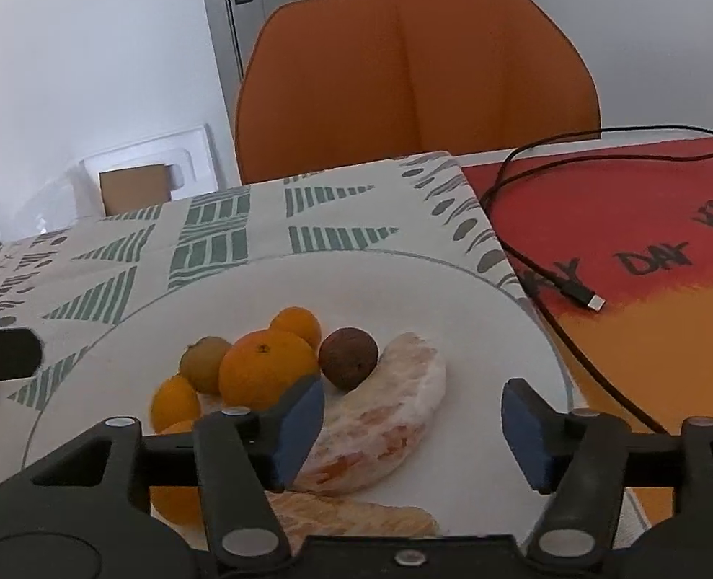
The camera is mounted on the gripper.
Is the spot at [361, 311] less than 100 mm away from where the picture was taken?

nope

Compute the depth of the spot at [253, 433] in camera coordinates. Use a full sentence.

Along the camera's viewing axis, the spot at [253, 433] is 96 mm out.

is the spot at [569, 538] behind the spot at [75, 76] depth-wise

nope

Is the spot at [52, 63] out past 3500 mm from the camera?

nope

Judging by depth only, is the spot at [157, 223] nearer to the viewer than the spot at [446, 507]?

nope

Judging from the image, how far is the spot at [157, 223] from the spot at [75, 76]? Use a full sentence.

The vector from the spot at [157, 223] to the spot at [75, 76] has a length of 1388 mm.

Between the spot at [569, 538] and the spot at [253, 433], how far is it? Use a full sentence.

The 3D distance between the spot at [253, 433] and the spot at [569, 538] comes to 60 mm.

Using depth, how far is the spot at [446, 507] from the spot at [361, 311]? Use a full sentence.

Measured point to point, the spot at [446, 507] and the spot at [361, 311] are 109 mm apart.

